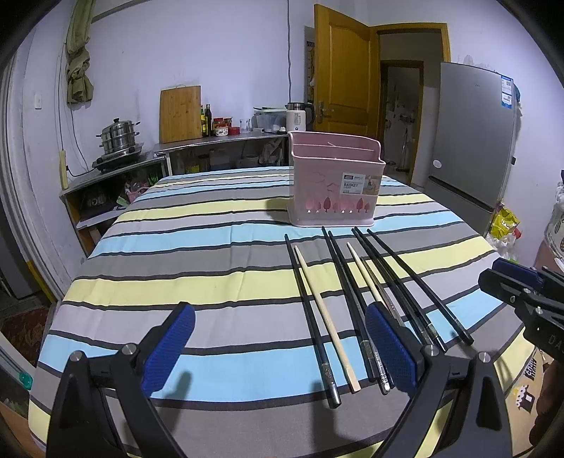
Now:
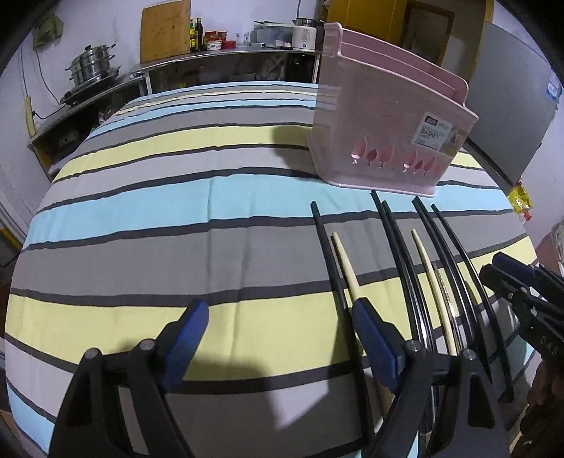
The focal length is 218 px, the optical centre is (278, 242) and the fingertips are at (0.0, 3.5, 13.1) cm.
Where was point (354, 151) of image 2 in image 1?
[307, 205]
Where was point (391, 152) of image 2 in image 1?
[329, 201]
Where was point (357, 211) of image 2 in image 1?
[311, 236]
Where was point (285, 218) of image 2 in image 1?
[270, 242]
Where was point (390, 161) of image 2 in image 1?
[331, 207]
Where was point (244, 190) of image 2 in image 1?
[249, 230]
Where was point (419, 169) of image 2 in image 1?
[353, 208]
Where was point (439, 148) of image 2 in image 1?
[362, 192]
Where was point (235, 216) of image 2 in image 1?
[244, 241]
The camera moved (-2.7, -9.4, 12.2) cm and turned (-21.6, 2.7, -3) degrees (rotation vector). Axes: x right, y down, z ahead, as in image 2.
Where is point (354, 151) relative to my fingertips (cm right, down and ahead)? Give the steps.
Same point in image 1: (307, 205)
Lens distortion: too large to triangulate
Depth by eye ~ 15.8 cm
Right of the camera ~ 6.1 cm
Down from the camera ~ -7.3 cm
Offset = (right, down, depth) - fingertips = (6.1, -7.3, 15.8) - (0.0, 3.5, 13.1) = (6.1, -10.8, 2.7) cm
Between the fingers? no
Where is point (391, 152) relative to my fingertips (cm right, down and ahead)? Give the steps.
Same point in image 1: (329, 201)
Lens distortion: too large to triangulate
Depth by eye ~ 15.6 cm
Right of the camera ~ 9.6 cm
Down from the camera ~ -7.7 cm
Offset = (right, down, depth) - fingertips = (9.6, -7.7, 15.6) - (0.0, 3.5, 13.1) = (9.6, -11.2, 2.5) cm
Between the fingers? no
